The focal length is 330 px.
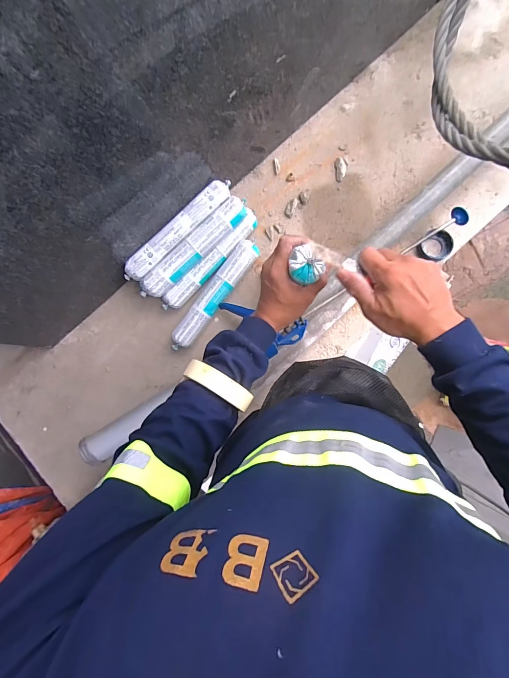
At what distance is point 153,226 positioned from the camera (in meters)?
0.653

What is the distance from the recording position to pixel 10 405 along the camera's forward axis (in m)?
0.733

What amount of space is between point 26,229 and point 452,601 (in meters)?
0.580

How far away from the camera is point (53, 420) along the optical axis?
732 mm

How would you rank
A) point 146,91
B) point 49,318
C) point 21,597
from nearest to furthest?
1. point 21,597
2. point 146,91
3. point 49,318

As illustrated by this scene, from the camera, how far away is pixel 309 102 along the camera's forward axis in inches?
27.59

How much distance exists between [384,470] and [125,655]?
0.207 meters

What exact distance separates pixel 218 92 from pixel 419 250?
487mm

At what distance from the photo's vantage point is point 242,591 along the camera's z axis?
0.180 metres

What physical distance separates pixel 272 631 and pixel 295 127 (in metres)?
0.849

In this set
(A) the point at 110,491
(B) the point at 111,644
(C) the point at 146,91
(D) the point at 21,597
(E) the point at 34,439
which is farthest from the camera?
(E) the point at 34,439

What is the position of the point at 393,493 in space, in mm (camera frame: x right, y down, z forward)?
(103, 115, 243)

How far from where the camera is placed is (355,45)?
0.662 metres

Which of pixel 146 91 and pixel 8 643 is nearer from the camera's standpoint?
pixel 8 643

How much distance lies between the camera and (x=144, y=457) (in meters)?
0.326

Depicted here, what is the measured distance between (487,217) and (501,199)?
54 millimetres

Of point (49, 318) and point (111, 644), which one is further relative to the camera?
point (49, 318)

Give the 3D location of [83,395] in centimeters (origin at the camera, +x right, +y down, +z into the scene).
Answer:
(-38.2, 12.5, 72.9)

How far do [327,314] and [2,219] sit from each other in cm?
54.8

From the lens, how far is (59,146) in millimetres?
394

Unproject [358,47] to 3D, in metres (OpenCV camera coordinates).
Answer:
(0.216, -0.603, 0.676)

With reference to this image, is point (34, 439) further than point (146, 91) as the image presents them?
Yes

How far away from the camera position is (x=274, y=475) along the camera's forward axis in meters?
0.263
